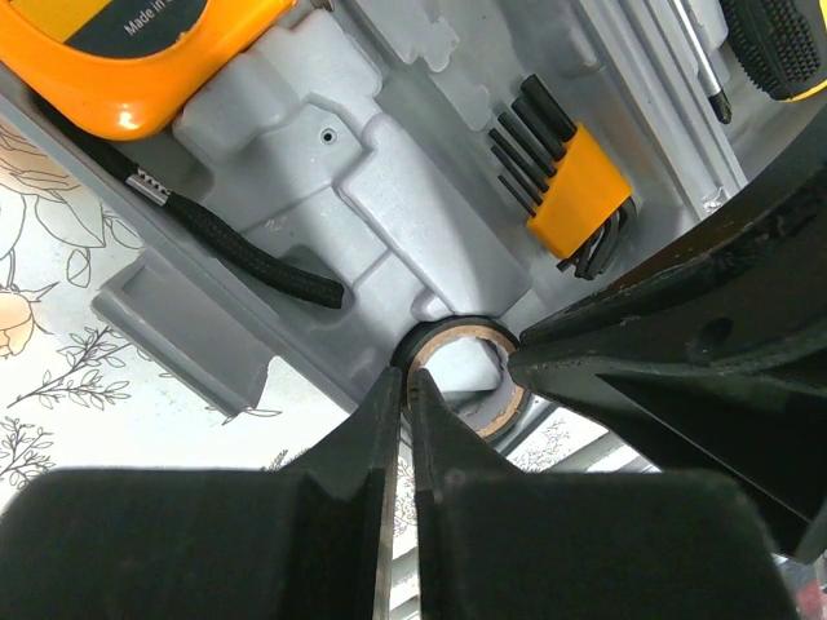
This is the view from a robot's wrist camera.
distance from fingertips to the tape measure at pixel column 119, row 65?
102mm.
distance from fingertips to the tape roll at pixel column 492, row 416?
34mm.
